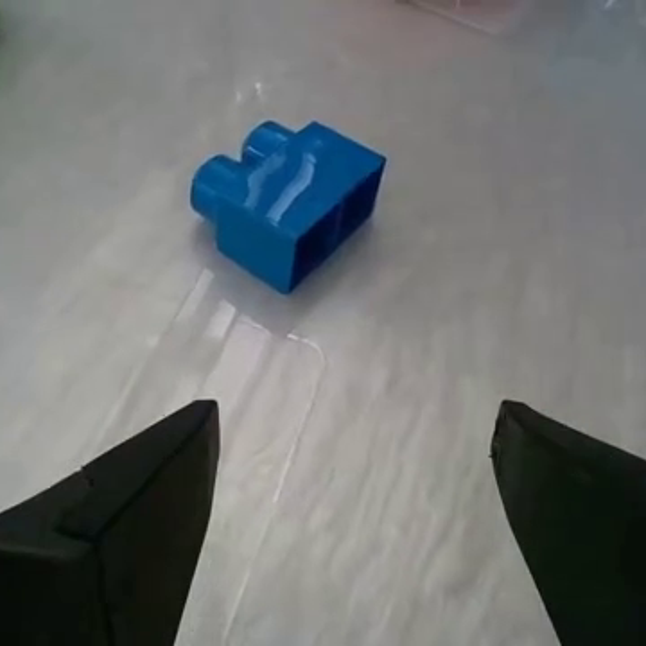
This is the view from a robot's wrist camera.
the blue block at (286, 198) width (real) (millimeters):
67
